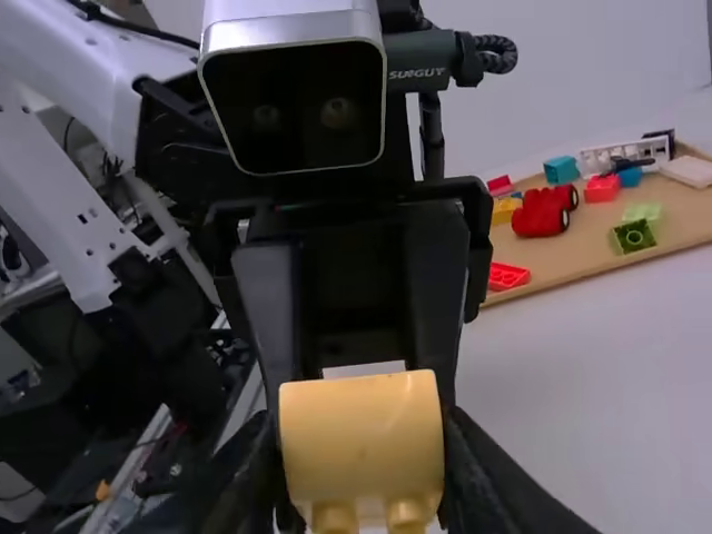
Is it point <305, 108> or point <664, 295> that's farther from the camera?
Point <664, 295>.
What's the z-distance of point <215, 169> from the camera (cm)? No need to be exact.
Approximately 22 centimeters.
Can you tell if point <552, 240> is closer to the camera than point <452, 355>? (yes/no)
No.
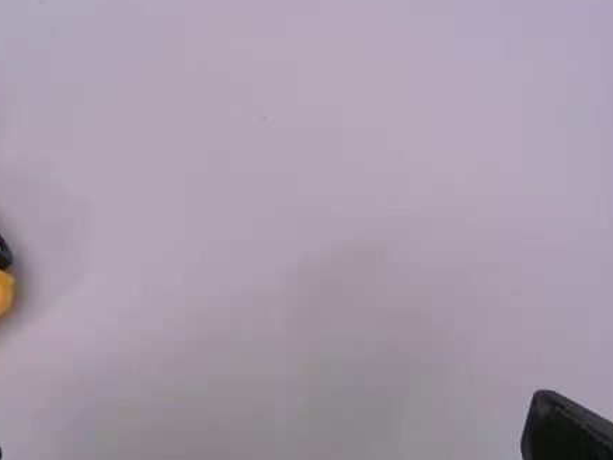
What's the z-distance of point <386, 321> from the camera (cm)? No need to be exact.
Approximately 19 centimeters.
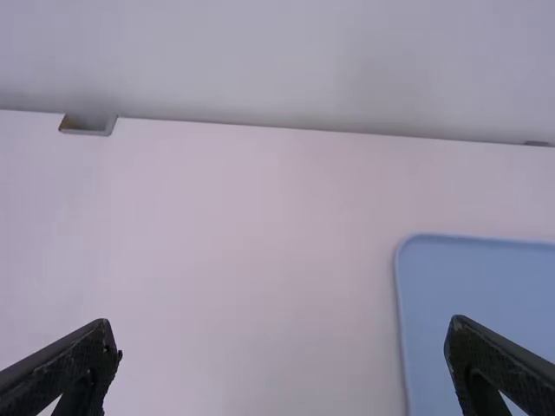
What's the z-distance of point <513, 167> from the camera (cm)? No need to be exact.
Approximately 41 centimeters.
